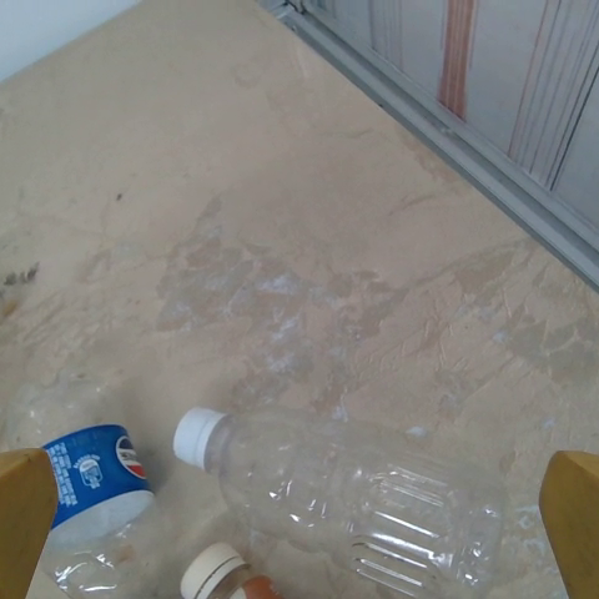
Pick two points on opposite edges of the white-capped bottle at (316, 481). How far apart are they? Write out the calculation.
True span ≈ 15.8 cm
Edges: (180, 425), (494, 554)
Apparent span = √((494 - 180)² + (554 - 425)²) = 339 px
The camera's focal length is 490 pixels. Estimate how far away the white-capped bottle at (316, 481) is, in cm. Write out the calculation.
Distance = focal length · true span / apparent span = 490 · 15.8 / 339 = 22.8 cm
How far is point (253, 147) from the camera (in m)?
0.40
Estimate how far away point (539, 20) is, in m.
0.30
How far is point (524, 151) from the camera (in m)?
0.39
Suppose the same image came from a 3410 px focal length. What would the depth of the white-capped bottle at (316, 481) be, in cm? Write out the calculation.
Distance = focal length · true span / apparent span = 3410 · 15.8 / 339 = 158.9 cm
